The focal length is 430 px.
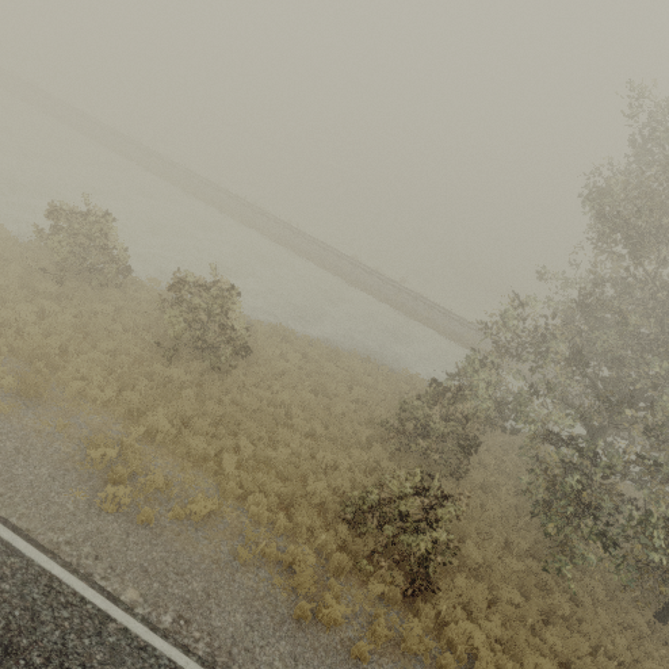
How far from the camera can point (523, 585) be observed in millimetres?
12800

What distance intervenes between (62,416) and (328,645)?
7.84 meters

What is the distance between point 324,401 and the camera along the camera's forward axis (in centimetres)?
1610

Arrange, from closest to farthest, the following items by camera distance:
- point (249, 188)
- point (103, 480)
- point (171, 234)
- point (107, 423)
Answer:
1. point (103, 480)
2. point (107, 423)
3. point (171, 234)
4. point (249, 188)

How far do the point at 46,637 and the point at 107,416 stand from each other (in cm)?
536

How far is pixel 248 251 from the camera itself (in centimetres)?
2992

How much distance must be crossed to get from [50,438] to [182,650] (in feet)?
17.8

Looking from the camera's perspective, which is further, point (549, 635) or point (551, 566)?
point (551, 566)

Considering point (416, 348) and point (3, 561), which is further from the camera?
point (416, 348)

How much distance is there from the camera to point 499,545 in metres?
13.7

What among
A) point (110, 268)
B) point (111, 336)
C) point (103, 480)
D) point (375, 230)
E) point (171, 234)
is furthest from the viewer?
point (375, 230)

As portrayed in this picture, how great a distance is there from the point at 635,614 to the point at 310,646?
11.0 m

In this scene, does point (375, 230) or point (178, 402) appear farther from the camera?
point (375, 230)

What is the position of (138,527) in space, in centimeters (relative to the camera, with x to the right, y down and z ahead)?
(-405, 395, 904)

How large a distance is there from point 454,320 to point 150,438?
27898 mm

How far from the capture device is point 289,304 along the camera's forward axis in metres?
24.5

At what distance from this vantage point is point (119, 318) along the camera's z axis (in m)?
14.5

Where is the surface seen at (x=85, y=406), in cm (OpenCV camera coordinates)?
(-631, 180, 1088)

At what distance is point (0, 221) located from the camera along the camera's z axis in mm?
17695

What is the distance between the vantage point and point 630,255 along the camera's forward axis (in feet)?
43.2

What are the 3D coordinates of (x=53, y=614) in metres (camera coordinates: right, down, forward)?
(-4.47, 4.41, 6.98)
